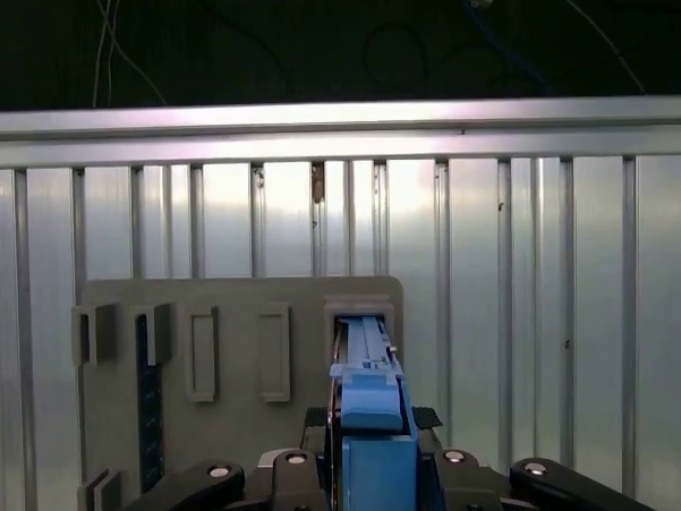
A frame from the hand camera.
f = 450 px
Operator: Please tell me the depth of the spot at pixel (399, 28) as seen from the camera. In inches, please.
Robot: 42.7
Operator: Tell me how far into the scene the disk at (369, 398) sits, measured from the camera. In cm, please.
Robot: 13.0
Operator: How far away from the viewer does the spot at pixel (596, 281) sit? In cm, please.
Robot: 28.4
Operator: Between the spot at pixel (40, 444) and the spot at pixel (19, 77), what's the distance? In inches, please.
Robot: 46.6
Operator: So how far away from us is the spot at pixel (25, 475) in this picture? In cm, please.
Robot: 29.7
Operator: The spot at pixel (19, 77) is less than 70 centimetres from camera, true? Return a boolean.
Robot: False
